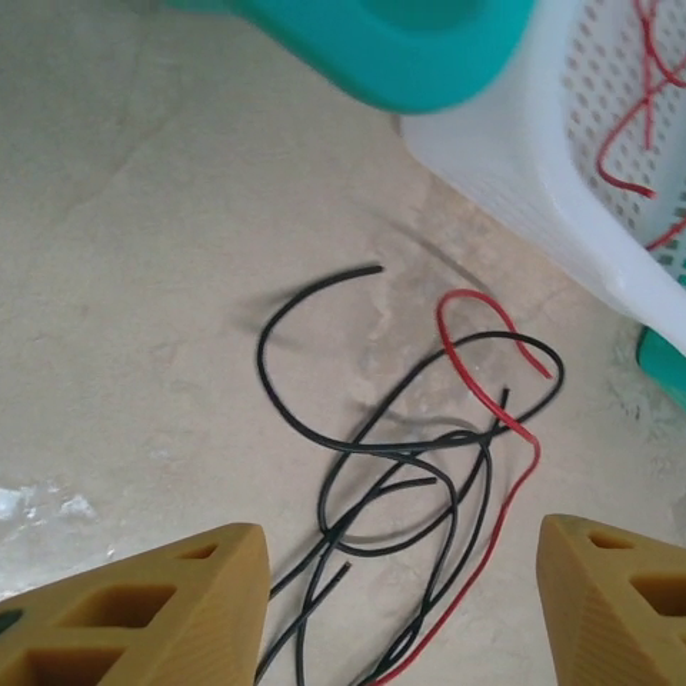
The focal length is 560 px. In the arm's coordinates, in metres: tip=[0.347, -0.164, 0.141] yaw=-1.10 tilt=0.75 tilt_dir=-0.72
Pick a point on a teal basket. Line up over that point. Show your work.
Teal basket: at (406, 56)
Going straight down, the gripper lands at: (155, 387)
Offset right in the picture ≈ 0.014 m
Offset up in the picture ≈ 0.082 m
Picture right, in the arm's axes = (cos(yaw), sin(yaw)) = (cos(-1.10), sin(-1.10)) = (0.454, -0.891)
Picture up, in the arm's axes = (-sin(yaw), cos(yaw)) = (0.891, 0.454)
Move = offset right · picture right + offset up · picture up = 0.014 · (0.454, -0.891) + 0.082 · (0.891, 0.454) = (0.079, 0.025) m
Target = tip + move = (0.347, -0.164) + (0.079, 0.025) = (0.426, -0.139) m
Length of the move = √(0.079² + 0.025²) = 0.083 m
Lined up before moving (within 0.02 m)? 0.083 ≥ 0.02, so no
